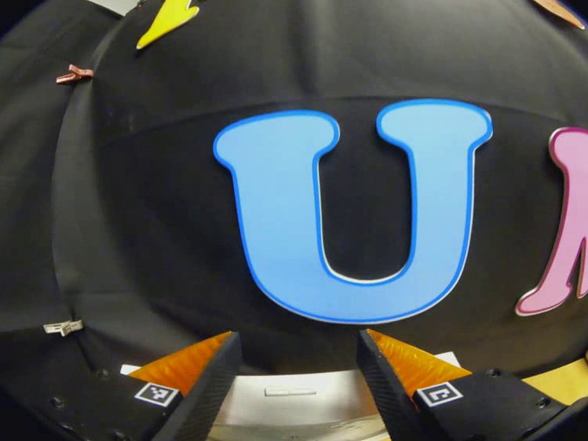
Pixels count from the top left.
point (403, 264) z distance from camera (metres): 0.277
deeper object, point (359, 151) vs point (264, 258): point (264, 258)
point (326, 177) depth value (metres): 0.283
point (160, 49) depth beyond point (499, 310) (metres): 0.080
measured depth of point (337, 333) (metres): 0.344
